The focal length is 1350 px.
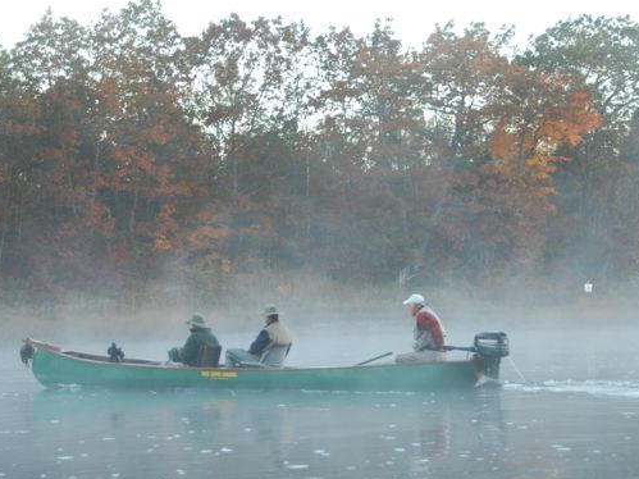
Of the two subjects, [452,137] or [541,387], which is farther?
[452,137]

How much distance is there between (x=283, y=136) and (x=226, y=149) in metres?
2.07

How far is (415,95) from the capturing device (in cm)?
4482

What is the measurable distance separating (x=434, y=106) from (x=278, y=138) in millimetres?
5345

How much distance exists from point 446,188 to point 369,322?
7537mm

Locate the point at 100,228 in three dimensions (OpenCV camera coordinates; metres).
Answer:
(-6.35, -0.32, 39.04)

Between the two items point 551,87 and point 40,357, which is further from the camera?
point 551,87

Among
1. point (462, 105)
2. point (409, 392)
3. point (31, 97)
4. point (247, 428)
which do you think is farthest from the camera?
point (462, 105)

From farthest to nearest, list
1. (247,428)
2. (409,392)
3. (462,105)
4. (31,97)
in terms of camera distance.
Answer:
1. (462,105)
2. (31,97)
3. (409,392)
4. (247,428)

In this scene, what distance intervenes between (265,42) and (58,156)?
862 centimetres

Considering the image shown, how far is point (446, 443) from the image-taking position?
53.3ft

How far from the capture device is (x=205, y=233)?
41766mm

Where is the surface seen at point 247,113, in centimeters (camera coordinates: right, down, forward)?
(-233, -410, 4389)

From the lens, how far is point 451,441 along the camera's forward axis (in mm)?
16487

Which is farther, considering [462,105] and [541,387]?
[462,105]

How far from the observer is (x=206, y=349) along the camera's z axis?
22.5 meters

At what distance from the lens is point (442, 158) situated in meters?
46.6

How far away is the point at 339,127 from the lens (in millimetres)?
44776

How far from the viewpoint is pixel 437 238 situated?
46659 millimetres

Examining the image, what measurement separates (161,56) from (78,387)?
801 inches

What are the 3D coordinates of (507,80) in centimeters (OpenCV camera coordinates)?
(629, -532, 4518)

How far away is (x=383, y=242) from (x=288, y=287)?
438 centimetres

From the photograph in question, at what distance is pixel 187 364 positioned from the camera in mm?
22636
